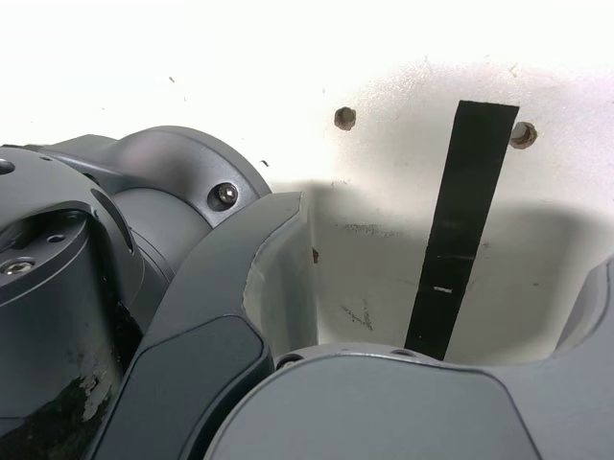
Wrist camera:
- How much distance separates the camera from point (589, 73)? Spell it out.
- Twelve centimetres.
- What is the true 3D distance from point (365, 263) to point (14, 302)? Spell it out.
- Thirteen centimetres.
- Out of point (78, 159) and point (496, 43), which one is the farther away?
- Point (78, 159).
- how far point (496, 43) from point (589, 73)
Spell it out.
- Three centimetres.
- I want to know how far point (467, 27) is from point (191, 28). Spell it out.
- Ten centimetres.
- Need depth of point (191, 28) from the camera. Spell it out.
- Fifteen centimetres.
